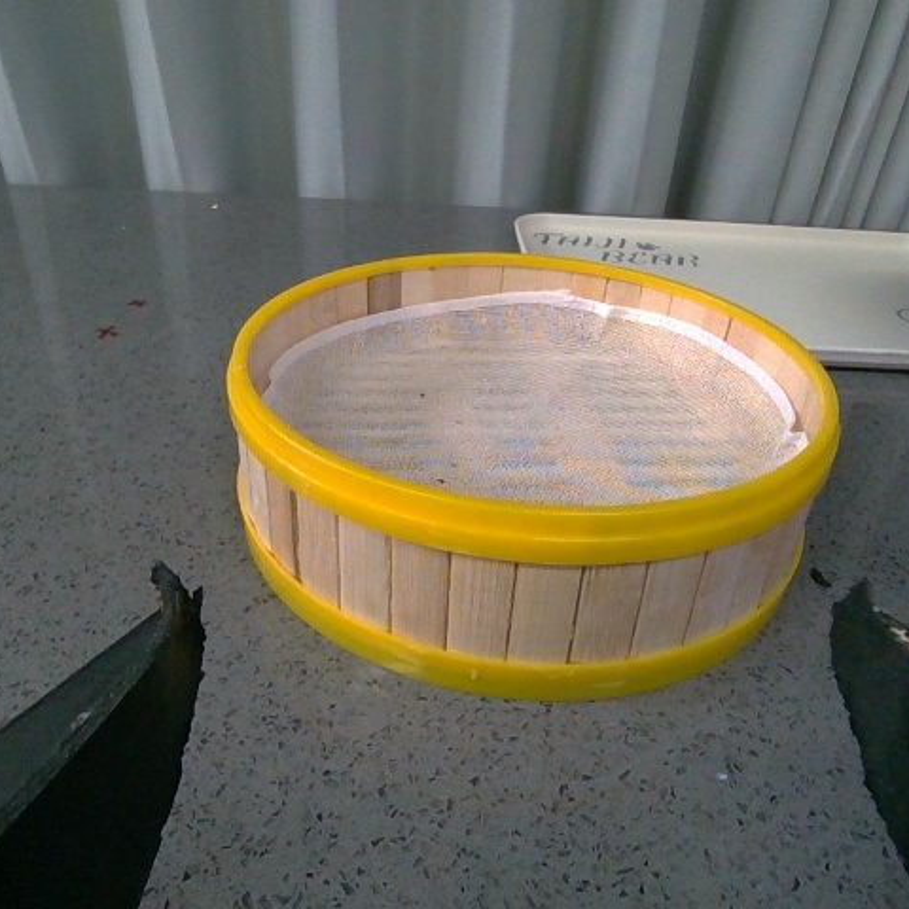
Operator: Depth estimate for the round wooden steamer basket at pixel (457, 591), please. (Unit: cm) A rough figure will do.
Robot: I'd say 20cm.
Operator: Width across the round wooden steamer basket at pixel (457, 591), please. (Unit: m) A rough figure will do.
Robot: Best guess: 0.17m.
